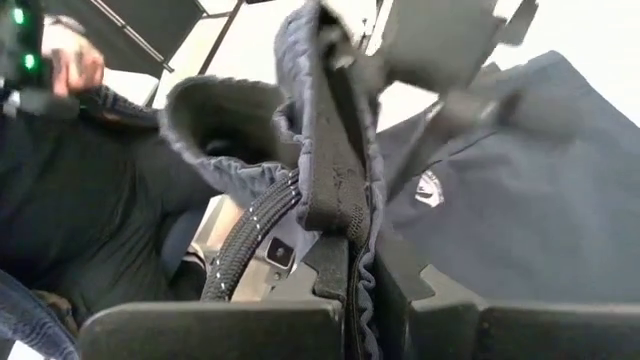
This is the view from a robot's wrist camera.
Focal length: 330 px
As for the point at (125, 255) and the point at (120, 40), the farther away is the point at (120, 40).
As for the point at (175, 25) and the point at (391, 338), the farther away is the point at (175, 25).
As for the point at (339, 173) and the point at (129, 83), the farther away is the point at (129, 83).
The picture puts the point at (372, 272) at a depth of 8.9 centimeters.
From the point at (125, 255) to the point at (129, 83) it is 41.4 centimeters.
